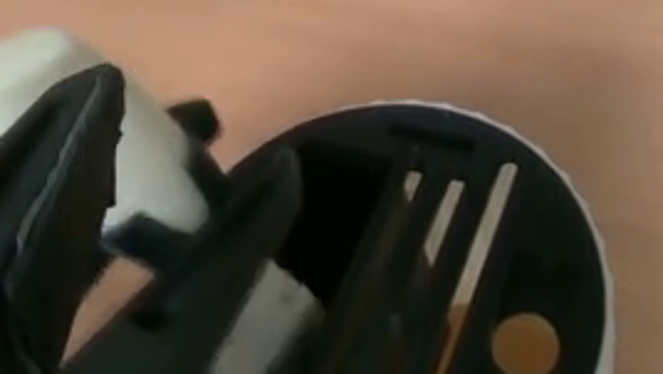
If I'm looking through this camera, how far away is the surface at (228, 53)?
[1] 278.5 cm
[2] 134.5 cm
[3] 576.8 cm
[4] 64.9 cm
4
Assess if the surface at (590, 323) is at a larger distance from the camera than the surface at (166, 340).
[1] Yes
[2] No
1
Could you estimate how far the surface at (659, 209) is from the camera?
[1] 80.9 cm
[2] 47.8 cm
2
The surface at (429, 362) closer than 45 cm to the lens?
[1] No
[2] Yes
2
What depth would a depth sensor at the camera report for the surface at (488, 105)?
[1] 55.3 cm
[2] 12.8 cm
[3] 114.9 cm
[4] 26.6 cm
1
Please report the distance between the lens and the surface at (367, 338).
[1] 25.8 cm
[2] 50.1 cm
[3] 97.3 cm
1
